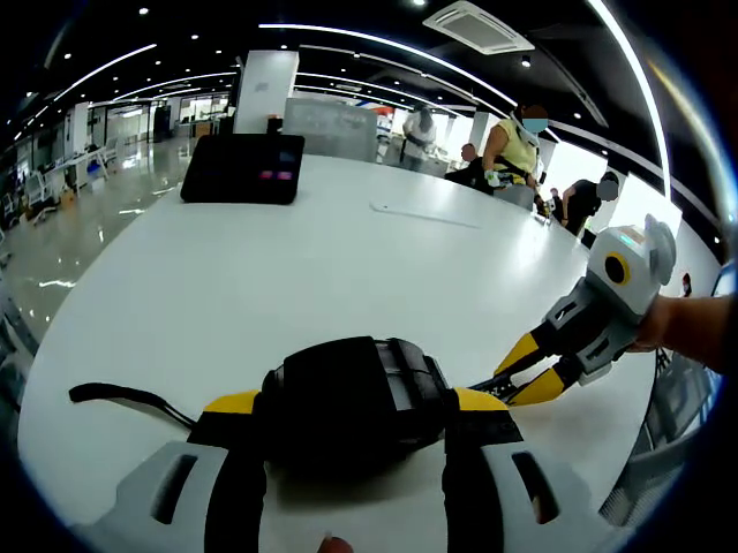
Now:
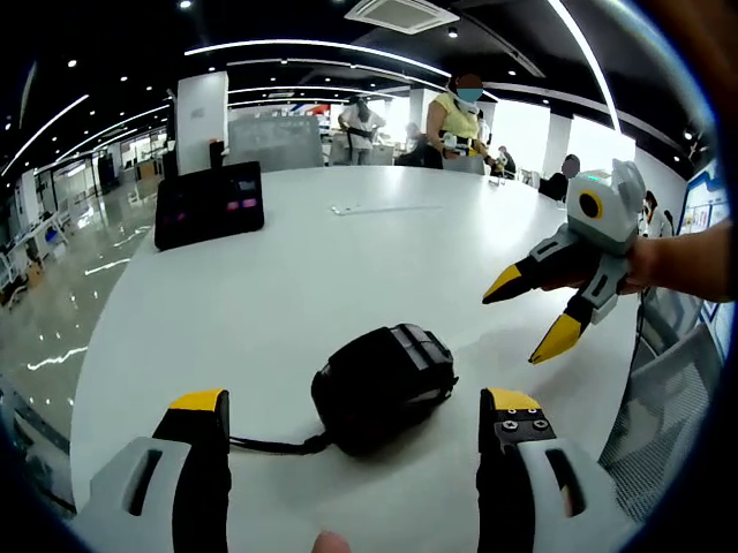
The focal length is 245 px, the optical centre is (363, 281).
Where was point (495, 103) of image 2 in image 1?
[555, 143]
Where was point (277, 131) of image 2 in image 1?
[337, 121]
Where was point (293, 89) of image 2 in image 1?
[361, 84]
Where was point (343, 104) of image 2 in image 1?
[407, 110]
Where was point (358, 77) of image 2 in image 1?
[426, 87]
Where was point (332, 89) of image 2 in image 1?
[399, 93]
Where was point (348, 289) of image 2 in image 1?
[359, 287]
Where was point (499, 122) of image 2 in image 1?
[555, 163]
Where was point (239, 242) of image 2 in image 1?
[263, 212]
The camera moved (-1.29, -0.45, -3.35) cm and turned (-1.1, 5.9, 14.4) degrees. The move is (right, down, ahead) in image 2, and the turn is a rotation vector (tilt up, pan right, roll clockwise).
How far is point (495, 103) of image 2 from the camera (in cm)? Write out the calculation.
In image 1: (555, 143)
Lens distortion: too large to triangulate
Estimated depth ≈ 401.4 cm
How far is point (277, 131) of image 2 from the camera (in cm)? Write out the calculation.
In image 1: (337, 121)
Lens distortion: too large to triangulate
Estimated depth ≈ 95.4 cm
